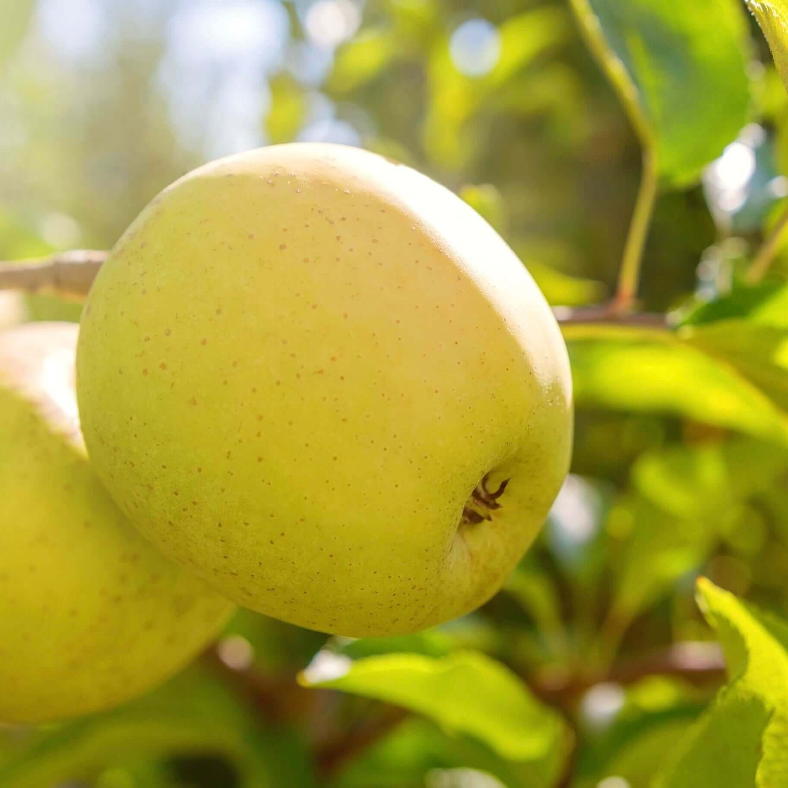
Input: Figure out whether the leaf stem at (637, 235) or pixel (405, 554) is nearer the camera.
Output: It's pixel (405, 554).
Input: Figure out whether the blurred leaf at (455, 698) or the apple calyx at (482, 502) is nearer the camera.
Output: It's the apple calyx.
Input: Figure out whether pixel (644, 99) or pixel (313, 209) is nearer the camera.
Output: It's pixel (313, 209).
